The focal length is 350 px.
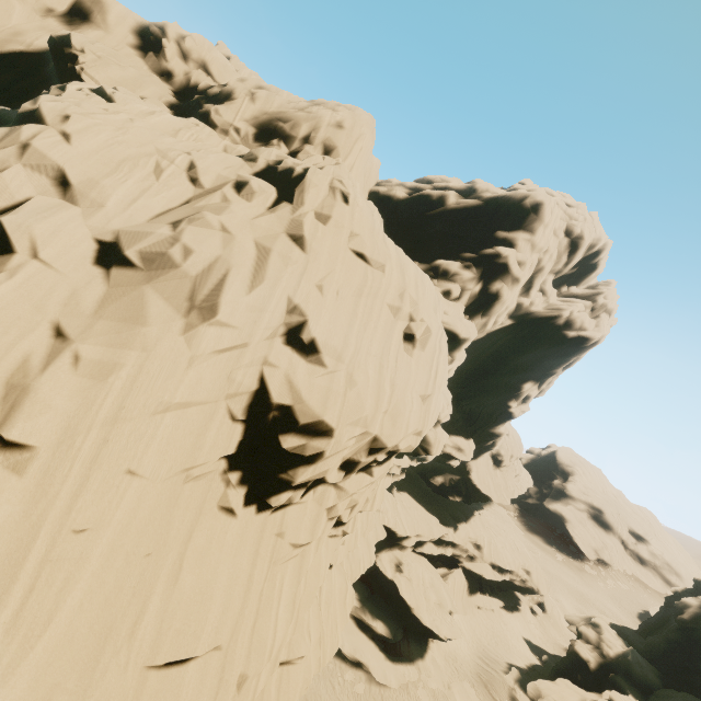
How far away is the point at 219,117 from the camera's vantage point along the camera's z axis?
2084 cm

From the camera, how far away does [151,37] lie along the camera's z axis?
25875mm

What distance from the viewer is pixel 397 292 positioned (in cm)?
1541

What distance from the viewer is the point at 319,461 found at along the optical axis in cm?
1229

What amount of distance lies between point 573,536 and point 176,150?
101 meters

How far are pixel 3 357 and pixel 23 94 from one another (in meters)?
22.4

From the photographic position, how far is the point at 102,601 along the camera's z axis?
8.05m

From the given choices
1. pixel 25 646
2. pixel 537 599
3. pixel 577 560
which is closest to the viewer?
pixel 25 646

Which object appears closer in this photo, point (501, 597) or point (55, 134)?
point (55, 134)

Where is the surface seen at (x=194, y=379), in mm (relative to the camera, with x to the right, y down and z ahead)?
(-4359, 811, 9789)

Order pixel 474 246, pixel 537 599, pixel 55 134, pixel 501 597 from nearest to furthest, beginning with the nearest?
pixel 55 134 < pixel 474 246 < pixel 501 597 < pixel 537 599

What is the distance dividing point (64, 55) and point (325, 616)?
111 feet

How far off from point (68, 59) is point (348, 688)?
157 feet

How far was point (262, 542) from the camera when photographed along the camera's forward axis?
12211 millimetres

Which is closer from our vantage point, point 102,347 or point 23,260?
point 102,347

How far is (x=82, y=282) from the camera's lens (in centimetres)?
975

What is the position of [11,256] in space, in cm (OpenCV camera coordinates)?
(-918, -254, 949)

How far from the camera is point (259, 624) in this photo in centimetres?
1147

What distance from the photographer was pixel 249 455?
12.1 m

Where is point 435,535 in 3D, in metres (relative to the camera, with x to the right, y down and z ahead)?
(10.13, 22.03, 41.84)

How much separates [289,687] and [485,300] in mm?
27429

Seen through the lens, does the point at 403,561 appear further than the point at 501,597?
No

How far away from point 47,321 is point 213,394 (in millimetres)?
4347
